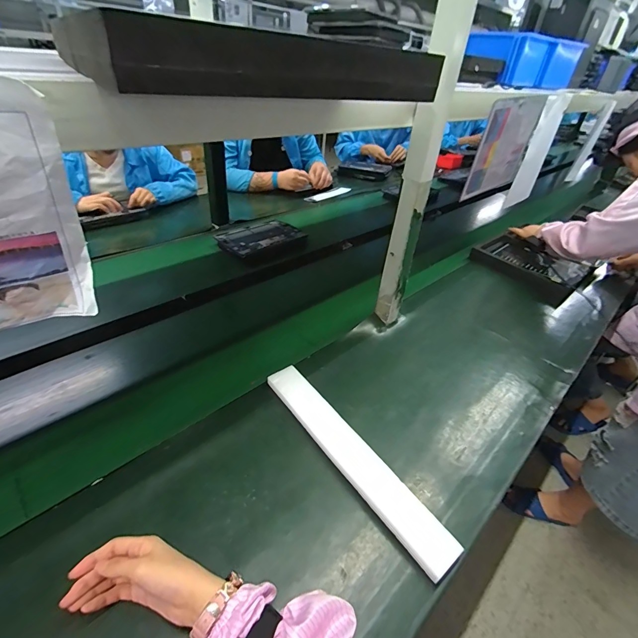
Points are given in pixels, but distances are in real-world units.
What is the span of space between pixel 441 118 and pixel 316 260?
0.55m

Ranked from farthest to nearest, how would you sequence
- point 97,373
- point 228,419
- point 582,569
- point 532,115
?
point 582,569, point 532,115, point 97,373, point 228,419

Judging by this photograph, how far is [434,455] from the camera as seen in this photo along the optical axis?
550mm

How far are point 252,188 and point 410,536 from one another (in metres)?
1.29

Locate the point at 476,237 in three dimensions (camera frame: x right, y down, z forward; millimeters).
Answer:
(573, -296, 1280)

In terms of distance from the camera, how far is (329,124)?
457 millimetres

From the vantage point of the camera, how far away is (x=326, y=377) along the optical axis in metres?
0.65

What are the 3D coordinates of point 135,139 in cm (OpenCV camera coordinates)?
(-15.9, -15.6, 30.5)

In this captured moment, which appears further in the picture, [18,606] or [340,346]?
[340,346]

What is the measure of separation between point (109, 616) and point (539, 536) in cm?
140.7

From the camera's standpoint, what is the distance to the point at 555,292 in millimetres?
964

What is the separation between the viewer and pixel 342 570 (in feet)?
1.37

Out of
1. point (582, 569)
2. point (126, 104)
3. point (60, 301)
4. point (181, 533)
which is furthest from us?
point (582, 569)

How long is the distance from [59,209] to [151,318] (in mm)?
474

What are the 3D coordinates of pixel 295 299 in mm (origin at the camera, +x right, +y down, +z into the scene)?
(-63, -51, 936)

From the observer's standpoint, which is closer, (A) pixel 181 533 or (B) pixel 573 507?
(A) pixel 181 533

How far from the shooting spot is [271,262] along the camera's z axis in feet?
3.19

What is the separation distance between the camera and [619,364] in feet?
5.81

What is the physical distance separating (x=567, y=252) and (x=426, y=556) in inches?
33.03

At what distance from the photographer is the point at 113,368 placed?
638mm

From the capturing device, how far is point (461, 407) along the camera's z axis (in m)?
0.62

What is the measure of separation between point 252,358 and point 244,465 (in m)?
0.22

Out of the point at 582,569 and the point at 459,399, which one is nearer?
the point at 459,399
